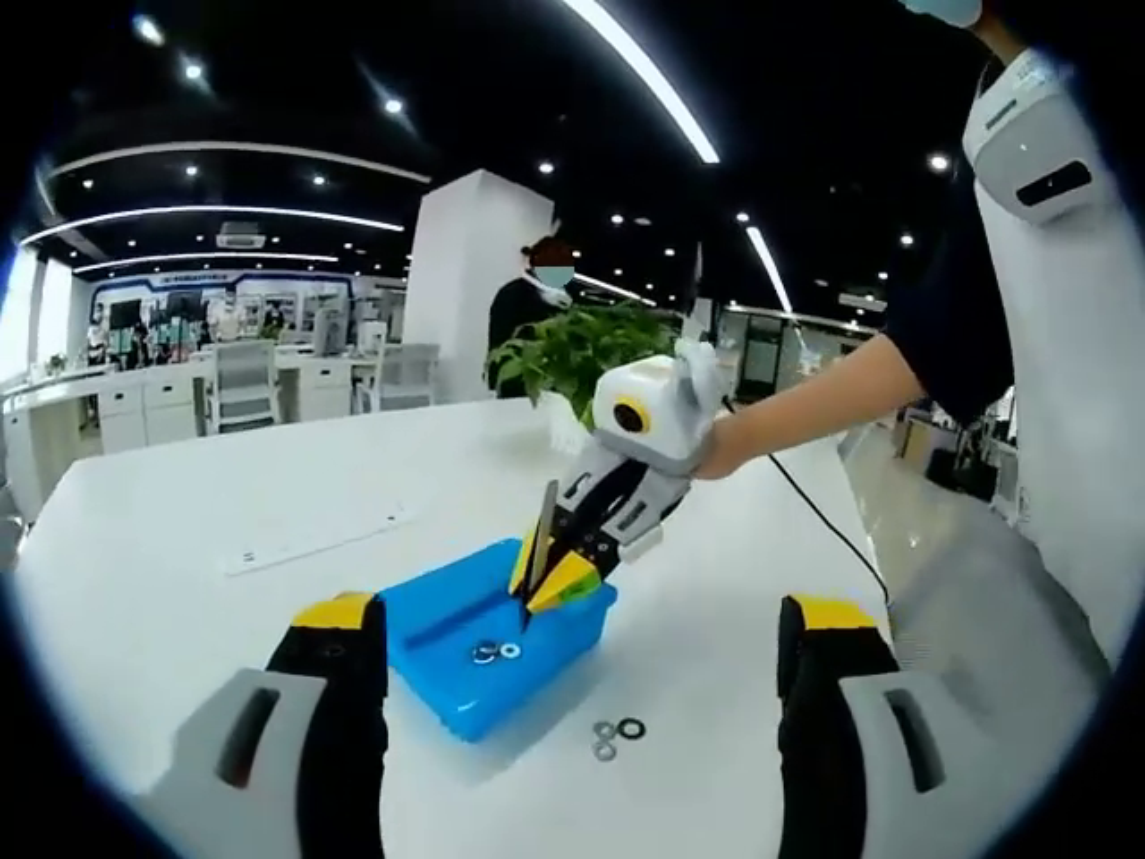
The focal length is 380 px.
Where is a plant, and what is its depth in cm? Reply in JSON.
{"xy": [562, 353], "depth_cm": 72.8}
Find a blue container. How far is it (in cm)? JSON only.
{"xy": [455, 607], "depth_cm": 28.9}
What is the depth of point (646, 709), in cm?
21.3
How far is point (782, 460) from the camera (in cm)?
94.3
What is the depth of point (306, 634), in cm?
6.6
